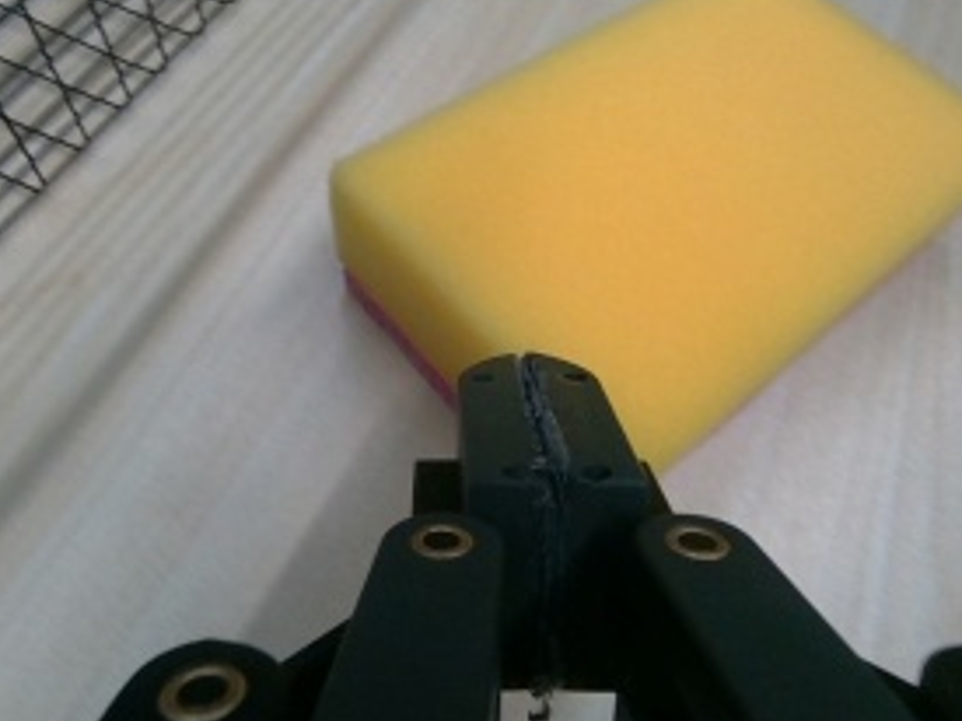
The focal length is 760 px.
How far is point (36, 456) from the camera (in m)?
0.128
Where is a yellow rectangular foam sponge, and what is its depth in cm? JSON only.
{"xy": [631, 218], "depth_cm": 11.3}
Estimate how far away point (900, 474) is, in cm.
13.9
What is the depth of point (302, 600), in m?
0.121
